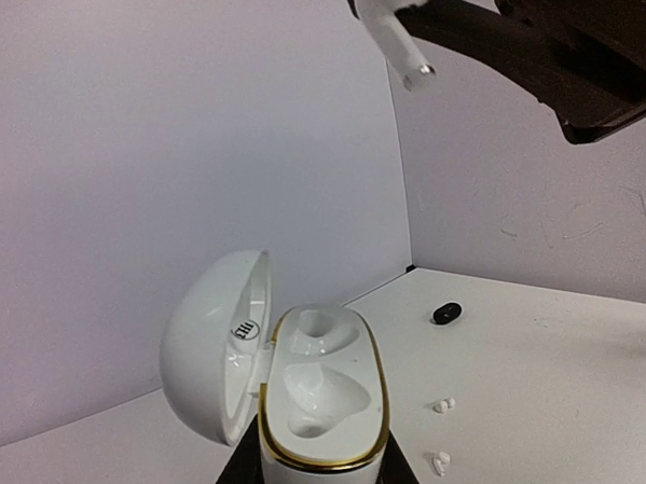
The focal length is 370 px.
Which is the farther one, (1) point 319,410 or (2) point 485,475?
(2) point 485,475

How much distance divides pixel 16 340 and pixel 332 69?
850mm

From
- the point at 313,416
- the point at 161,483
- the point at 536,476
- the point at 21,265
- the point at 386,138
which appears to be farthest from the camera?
the point at 386,138

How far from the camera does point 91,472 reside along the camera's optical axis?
0.363 metres

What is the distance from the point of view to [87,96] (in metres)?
0.478

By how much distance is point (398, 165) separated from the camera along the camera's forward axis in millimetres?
982

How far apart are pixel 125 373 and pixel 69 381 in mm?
105

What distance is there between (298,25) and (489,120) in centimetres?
48.9

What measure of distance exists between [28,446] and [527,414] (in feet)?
2.447

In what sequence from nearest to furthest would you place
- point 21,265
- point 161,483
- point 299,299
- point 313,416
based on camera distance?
point 313,416, point 161,483, point 21,265, point 299,299

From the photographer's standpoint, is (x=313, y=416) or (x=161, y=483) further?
(x=161, y=483)

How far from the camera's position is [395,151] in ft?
3.180

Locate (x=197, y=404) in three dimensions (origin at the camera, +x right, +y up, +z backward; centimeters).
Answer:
(-2.6, -3.4, -6.8)

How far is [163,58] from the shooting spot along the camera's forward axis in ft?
1.807

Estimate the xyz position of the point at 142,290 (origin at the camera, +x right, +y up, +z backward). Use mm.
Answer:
(-308, -84, -575)

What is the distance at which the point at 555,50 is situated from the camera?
6.4 cm

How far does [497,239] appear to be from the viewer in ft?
2.725

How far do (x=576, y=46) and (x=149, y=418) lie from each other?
24.81 inches

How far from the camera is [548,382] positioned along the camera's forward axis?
0.432m

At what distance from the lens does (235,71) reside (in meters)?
0.647

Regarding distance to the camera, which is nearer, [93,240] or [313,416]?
[313,416]

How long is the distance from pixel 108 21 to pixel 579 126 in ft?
2.232

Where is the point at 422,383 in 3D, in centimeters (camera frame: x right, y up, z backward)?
(14.8, -21.0, -50.7)
